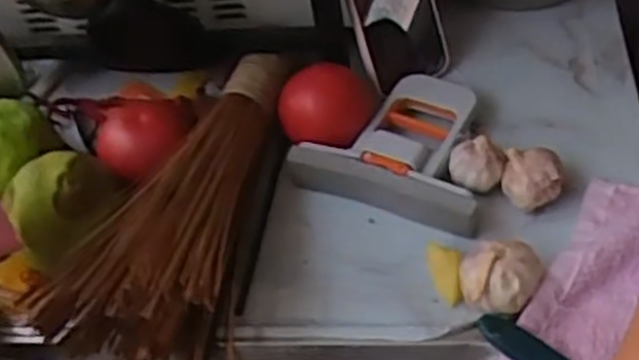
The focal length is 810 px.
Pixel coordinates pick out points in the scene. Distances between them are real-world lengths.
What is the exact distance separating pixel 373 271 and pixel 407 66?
0.18m

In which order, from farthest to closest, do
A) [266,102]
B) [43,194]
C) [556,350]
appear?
[266,102] > [43,194] > [556,350]

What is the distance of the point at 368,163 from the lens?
59.0 centimetres

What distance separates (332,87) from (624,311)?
26.9 cm

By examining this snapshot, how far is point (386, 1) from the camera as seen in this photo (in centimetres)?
63.1

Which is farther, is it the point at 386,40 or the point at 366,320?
the point at 386,40

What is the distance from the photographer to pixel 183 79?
2.289 feet

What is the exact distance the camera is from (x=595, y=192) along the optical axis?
0.57m

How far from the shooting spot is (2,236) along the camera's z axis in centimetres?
54.5

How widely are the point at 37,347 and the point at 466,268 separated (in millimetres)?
290

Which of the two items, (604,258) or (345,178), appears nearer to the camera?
(604,258)

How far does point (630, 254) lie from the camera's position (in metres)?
0.54

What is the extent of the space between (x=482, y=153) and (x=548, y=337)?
14.0 centimetres

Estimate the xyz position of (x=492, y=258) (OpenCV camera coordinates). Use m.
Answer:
(0.110, 0.050, 0.511)

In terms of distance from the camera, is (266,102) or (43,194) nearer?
(43,194)

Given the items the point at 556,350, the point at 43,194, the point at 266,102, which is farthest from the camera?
the point at 266,102

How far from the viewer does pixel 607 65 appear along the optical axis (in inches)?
26.06

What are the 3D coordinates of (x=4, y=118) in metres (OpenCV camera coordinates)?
(-0.227, -0.045, 0.611)

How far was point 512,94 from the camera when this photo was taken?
0.65 metres

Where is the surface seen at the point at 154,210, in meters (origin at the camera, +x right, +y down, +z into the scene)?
(-0.103, 0.019, 0.522)

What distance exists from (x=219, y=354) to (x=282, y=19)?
284 millimetres

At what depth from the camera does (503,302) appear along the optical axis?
1.662 feet

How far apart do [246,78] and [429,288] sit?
0.707ft
